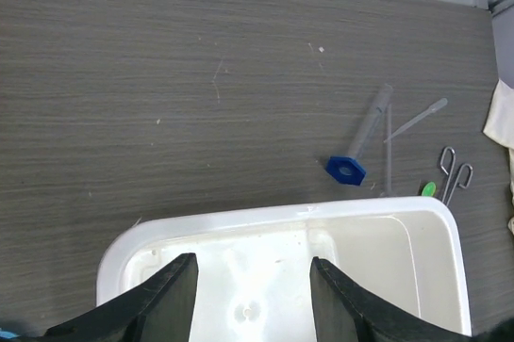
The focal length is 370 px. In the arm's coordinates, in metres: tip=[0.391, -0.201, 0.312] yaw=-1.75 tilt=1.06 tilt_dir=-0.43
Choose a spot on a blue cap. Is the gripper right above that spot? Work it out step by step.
Blue cap: pixel (344, 169)
Spot straight below the gripper: (147, 262)
Error right in the picture ≈ 0.245 m
Error up in the picture ≈ 0.129 m
Picture right, in the arm's axes = (cos(yaw), sin(yaw)) = (cos(-1.75), sin(-1.75)) = (-0.178, -0.984)
Picture up, in the arm's axes = (-sin(yaw), cos(yaw)) = (0.984, -0.178)
Move = error right × picture right + error up × picture up = 0.245 × (-0.178, -0.984) + 0.129 × (0.984, -0.178) = (0.083, -0.264) m
New position = tip + move = (0.391, -0.201) + (0.083, -0.264) = (0.474, -0.465) m
Length of the move = √(0.083² + (-0.264)²) = 0.277 m
Lined up (within 0.02 m)? 0.277 ≥ 0.02, so no
